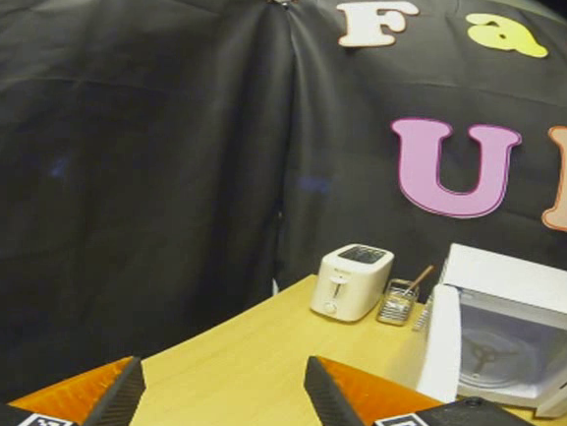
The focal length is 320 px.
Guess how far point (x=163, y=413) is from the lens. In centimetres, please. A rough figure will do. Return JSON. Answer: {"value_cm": 29}
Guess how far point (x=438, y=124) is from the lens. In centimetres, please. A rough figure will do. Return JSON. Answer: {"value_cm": 65}
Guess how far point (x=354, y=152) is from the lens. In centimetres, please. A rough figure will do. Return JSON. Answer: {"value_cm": 79}
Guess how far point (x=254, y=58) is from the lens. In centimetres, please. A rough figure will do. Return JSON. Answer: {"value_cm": 79}
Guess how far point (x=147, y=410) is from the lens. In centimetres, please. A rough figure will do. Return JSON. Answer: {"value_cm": 29}
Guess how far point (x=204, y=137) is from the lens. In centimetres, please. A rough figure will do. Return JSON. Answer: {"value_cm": 68}
